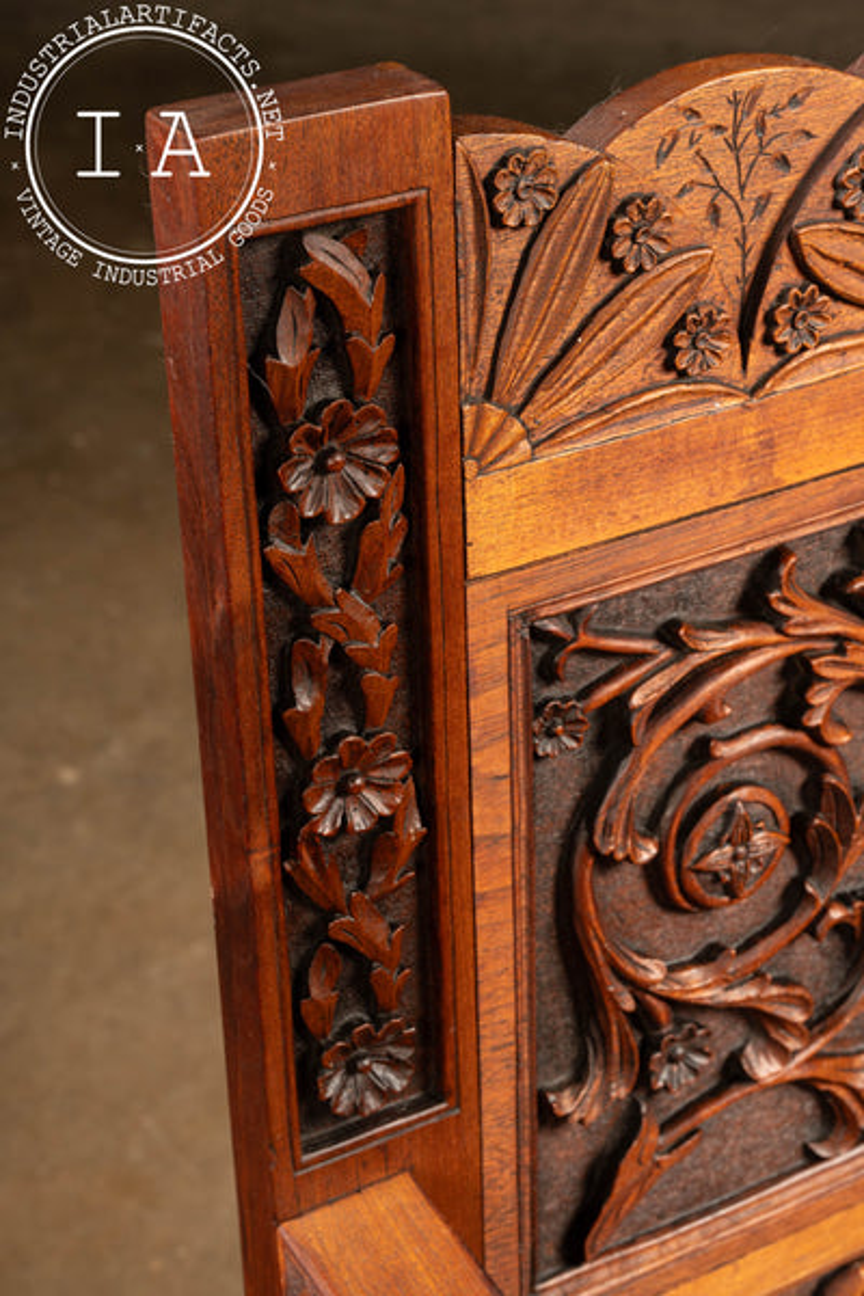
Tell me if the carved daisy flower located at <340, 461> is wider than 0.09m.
no

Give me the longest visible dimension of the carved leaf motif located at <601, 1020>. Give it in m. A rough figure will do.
~0.10m

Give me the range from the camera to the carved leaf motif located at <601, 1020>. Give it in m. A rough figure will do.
~0.97m

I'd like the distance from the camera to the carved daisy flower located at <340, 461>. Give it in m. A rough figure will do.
~0.82m

